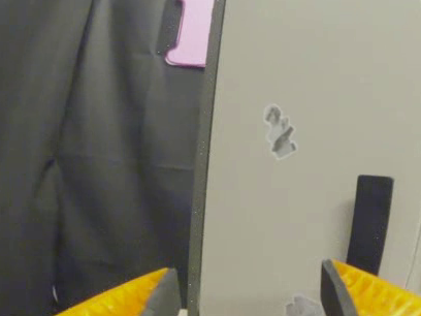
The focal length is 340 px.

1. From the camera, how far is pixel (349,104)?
0.45 meters
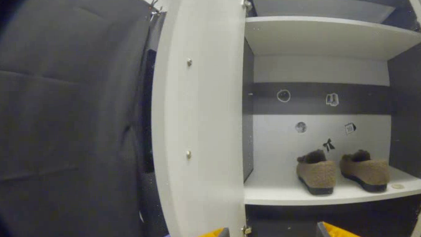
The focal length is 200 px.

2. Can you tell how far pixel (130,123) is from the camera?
1.46 meters
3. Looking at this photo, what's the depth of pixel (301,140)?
0.72 meters
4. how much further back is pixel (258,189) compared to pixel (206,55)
0.26 meters
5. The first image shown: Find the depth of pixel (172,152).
1.50 meters
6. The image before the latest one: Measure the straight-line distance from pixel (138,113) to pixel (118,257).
0.82 meters
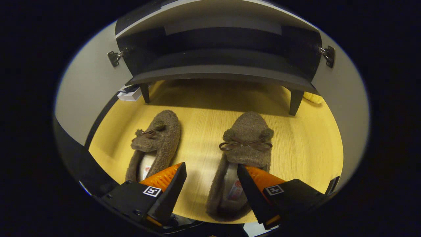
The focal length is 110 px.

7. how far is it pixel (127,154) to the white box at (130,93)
0.28 meters
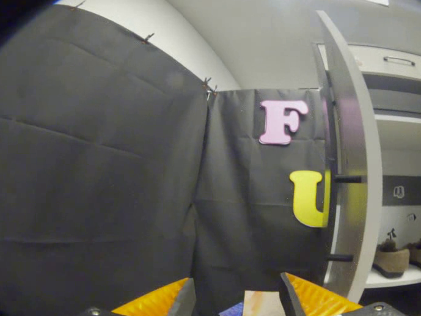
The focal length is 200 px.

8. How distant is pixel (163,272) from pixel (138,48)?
1.88 meters
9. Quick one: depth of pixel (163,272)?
1.12 meters
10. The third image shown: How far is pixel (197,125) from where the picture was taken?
0.25 meters
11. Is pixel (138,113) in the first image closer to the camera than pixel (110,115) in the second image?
Nope
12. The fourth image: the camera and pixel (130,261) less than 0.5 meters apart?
Nope
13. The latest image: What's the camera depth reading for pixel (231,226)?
1.43 meters
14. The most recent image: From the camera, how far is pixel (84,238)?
0.77 meters
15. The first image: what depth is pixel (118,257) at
1.54 meters
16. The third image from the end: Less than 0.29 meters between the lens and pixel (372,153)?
Nope
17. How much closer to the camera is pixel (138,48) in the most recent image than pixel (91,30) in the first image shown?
0.35 meters
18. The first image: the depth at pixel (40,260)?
1.39 meters
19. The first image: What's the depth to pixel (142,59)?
1.53 meters
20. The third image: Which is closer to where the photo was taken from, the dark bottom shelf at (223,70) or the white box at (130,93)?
The dark bottom shelf
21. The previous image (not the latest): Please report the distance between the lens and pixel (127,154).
0.20 meters
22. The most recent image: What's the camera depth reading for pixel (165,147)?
1.37 meters
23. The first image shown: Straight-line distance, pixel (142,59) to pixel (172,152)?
0.54 meters
